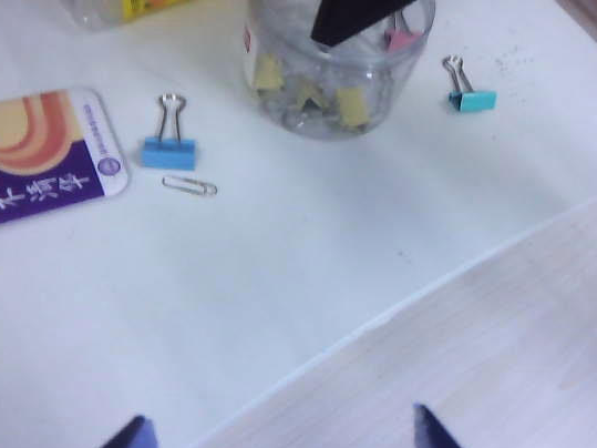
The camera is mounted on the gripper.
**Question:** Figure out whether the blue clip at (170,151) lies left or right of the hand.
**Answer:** left

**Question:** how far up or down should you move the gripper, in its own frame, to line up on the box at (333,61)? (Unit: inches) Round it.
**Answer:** 1 in up

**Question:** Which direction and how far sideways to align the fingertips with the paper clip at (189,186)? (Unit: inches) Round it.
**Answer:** 3 in left

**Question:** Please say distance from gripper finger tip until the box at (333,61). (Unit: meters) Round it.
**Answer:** 0.20 m

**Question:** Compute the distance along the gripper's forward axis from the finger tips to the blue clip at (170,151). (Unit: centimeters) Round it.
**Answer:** 18 cm

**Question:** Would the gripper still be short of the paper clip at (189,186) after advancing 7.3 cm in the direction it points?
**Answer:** yes

